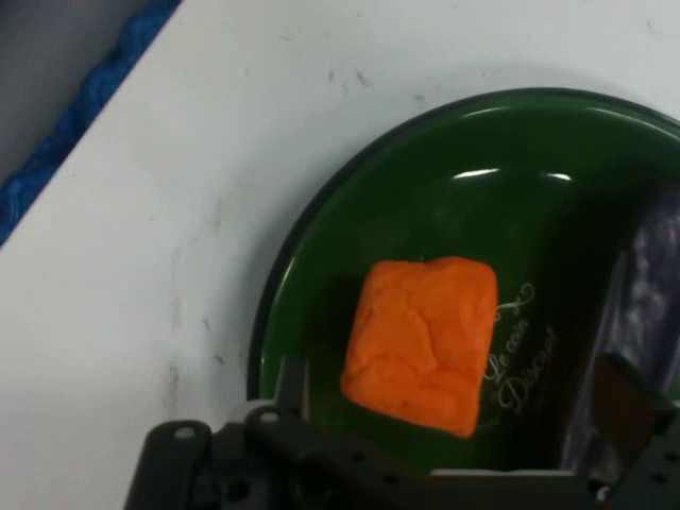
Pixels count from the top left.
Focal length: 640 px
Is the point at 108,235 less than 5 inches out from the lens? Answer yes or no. No
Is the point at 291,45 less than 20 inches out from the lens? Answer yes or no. Yes
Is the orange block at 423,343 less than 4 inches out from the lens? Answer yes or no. No
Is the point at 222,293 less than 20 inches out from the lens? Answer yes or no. Yes
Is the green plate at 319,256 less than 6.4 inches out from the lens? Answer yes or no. No
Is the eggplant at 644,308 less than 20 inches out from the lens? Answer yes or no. Yes
